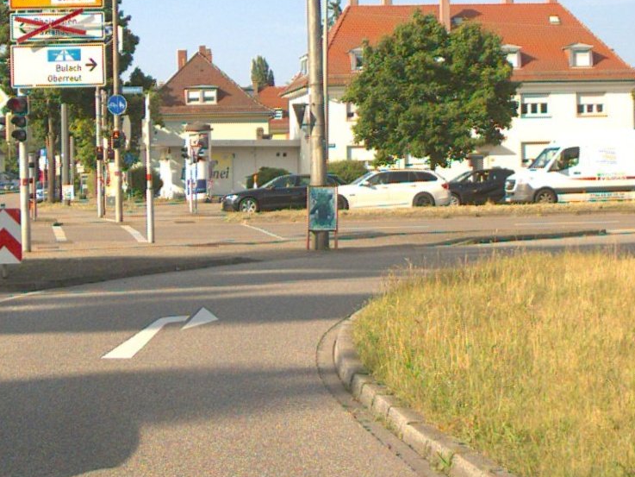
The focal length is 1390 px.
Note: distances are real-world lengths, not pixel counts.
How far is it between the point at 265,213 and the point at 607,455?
35.6 m

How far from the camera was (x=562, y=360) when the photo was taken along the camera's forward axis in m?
10.1

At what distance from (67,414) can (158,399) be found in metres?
0.85

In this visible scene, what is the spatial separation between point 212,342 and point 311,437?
5.18 metres

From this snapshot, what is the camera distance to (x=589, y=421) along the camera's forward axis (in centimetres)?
801

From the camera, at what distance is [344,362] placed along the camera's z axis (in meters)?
11.8

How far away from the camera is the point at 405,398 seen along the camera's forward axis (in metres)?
9.17

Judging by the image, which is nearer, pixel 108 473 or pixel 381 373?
pixel 108 473

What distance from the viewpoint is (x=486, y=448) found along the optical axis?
25.0 ft

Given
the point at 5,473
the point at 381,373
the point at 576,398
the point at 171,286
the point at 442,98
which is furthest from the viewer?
the point at 442,98

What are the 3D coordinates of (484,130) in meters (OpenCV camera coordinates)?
(8.50, -5.25, 71.86)

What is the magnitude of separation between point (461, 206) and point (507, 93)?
29.2 metres

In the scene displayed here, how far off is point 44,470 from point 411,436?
2295mm

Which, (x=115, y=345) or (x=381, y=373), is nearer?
(x=381, y=373)

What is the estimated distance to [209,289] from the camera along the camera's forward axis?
63.8 feet

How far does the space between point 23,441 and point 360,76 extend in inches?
2548

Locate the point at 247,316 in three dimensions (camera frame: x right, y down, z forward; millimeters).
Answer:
(-800, 851, 15894)

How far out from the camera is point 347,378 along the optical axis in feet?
36.5

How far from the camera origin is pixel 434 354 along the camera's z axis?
10.2 meters

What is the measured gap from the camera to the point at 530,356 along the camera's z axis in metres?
10.8

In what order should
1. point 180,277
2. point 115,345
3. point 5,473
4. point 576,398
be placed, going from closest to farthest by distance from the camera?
point 5,473, point 576,398, point 115,345, point 180,277

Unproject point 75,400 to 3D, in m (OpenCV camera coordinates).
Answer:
(-1.73, 1.10, 9.87)
